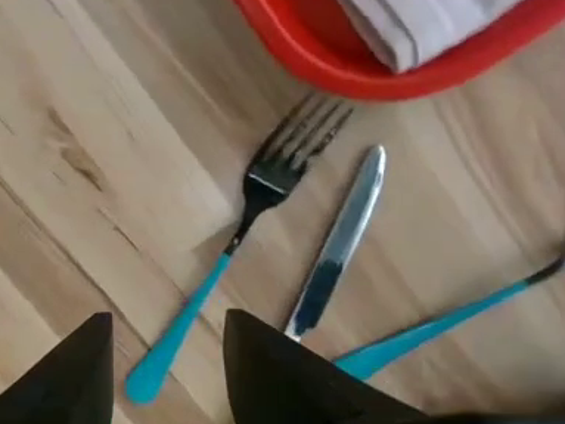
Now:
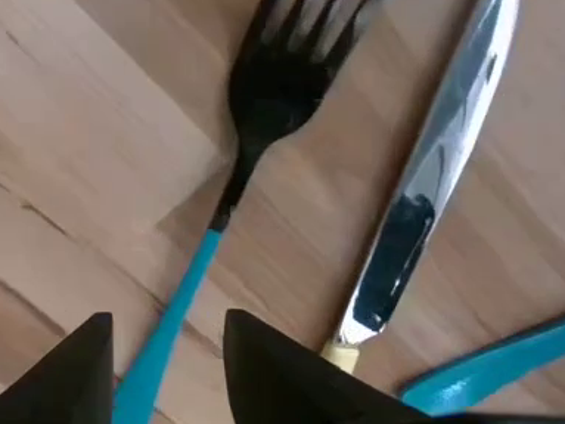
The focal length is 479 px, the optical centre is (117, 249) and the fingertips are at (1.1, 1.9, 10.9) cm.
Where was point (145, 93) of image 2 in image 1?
[198, 176]
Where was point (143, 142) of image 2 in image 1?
[192, 201]
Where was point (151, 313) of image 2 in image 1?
[177, 305]
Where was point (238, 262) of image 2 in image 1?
[235, 277]
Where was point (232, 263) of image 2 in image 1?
[231, 278]
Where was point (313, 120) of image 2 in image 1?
[285, 202]
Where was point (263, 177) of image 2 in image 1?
[256, 229]
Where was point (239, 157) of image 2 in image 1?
[244, 217]
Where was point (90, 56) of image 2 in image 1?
[172, 152]
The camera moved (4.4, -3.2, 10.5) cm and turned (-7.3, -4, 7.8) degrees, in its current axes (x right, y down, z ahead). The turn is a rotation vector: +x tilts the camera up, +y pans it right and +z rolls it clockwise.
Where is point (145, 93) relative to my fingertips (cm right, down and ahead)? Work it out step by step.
Same point in image 1: (198, 176)
Lens distortion: small
Without the rotation = (198, 176) rotated by (7.3, 4, -7.8) degrees = (220, 97)
Disparity in x = 220 - 145 = 75 px
Pixels from centre = 220 - 117 = 103 px
Depth = (focal length * move right - pixels from centre * move ahead) / disparity = (479 * 4.4 - 103 * 10.5) / 75 = (2107.6 - 1081.5) / 75 = 1026.1 / 75 = 13.7 cm
Right of the camera = (x - centre x) * depth / focal length = (145 - 117) * 13.7 / 479 = 0.8 cm
Down from the camera = (y - centre y) * depth / focal length = (93 - 249) * 13.7 / 479 = -4.5 cm
From the fingertips = (right, down, depth) - fingertips = (0.8, -4.5, 13.7) - (1.1, 1.9, 10.9) = (-0.3, -6.4, 2.8) cm
Between the fingers? no
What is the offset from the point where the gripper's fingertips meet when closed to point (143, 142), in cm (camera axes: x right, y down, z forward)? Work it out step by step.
Same point in image 1: (192, 201)
Lens distortion: small
Without the rotation = (192, 201) rotated by (7.3, 4, -7.8) degrees = (217, 125)
Disparity in x = 217 - 143 = 74 px
Pixels from centre = 217 - 117 = 100 px
Depth = (focal length * move right - pixels from centre * move ahead) / disparity = (479 * 4.4 - 100 * 10.5) / 74 = (2107.6 - 1050) / 74 = 1057.6 / 74 = 14.3 cm
Right of the camera = (x - centre x) * depth / focal length = (143 - 117) * 14.3 / 479 = 0.8 cm
Down from the camera = (y - centre y) * depth / focal length = (142 - 249) * 14.3 / 479 = -3.2 cm
From the fingertips = (right, down, depth) - fingertips = (0.8, -3.2, 14.3) - (1.1, 1.9, 10.9) = (-0.3, -5.1, 3.4) cm
Between the fingers? no
